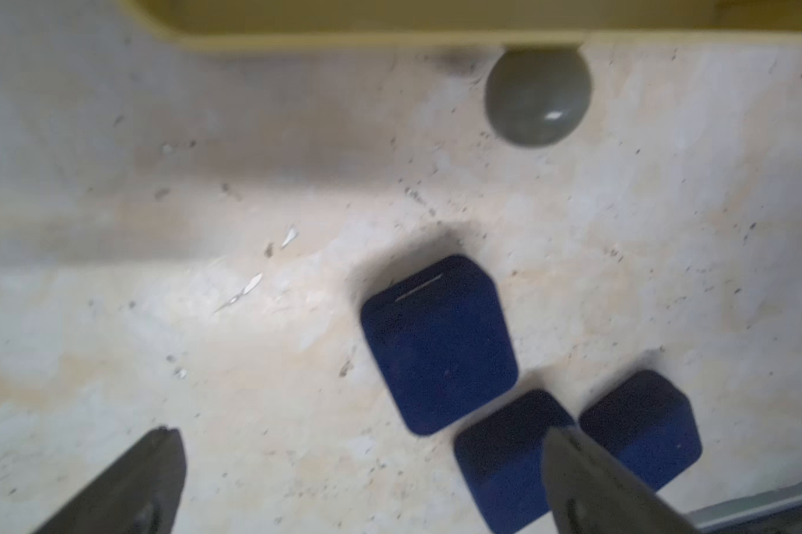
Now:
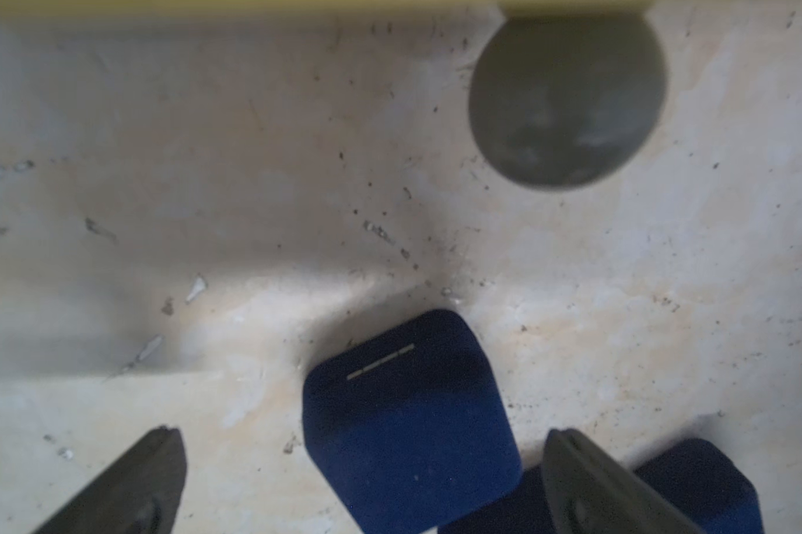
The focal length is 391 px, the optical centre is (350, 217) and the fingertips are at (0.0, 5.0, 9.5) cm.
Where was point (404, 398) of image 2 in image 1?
[438, 308]
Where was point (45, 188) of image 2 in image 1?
[199, 161]
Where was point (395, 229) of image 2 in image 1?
[426, 194]
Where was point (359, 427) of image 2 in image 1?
[407, 329]
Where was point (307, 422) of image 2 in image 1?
[366, 333]
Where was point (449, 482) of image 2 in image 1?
[469, 378]
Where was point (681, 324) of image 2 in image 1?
[626, 272]
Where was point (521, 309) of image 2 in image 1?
[512, 257]
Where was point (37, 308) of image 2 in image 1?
[180, 250]
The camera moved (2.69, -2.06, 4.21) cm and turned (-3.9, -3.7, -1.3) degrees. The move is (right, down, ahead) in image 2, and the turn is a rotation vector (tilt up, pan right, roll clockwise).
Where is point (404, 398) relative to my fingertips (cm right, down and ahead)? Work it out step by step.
In image 1: (438, 308)
Lens distortion: small
With the camera's turn undone = (438, 308) rotated by (3.9, 3.7, 1.3) degrees = (462, 284)
Parallax in y = 284 − 398 = -114 px
Pixels from centre = 284 − 217 = 67 px
Depth = (focal length × move down − pixels from centre × move ahead) / parallax = (391 × (-2.06) − 67 × 4.21) / (-114) = (-805.46 − 282.07) / (-114) = -1087.53 / (-114) = 9.5 cm
Right of the camera ≈ 1.3 cm
Down from the camera ≈ 4.1 cm
Offset = (right, down, depth) − fingertips = (1.3, 4.1, 9.5) − (0.0, 5.0, 9.5) = (1.3, -0.9, 0.0) cm
Would the fingertips close on that exact spot? yes
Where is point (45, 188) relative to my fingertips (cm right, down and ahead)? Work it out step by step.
In image 1: (199, 161)
Lens distortion: small
With the camera's turn undone = (199, 161) rotated by (3.9, 3.7, 1.3) degrees = (227, 132)
Parallax in x = 227 − 45 = 182 px
Pixels from centre = 227 − 350 = -123 px
Depth = (focal length × move right − pixels from centre × move ahead) / parallax = (391 × 2.69 − (-123) × 4.21) / 182 = (1051.79 − (-517.83)) / 182 = 1569.62 / 182 = 8.6 cm
Right of the camera = (x − centre x) × depth / focal length = (45 − 350) × 8.6 / 391 = -6.7 cm
Down from the camera = (y − centre y) × depth / focal length = (188 − 217) × 8.6 / 391 = -0.6 cm
Offset = (right, down, depth) − fingertips = (-6.7, -0.6, 8.6) − (0.0, 5.0, 9.5) = (-6.7, -5.6, -0.9) cm
Would the fingertips close on that exact spot? no
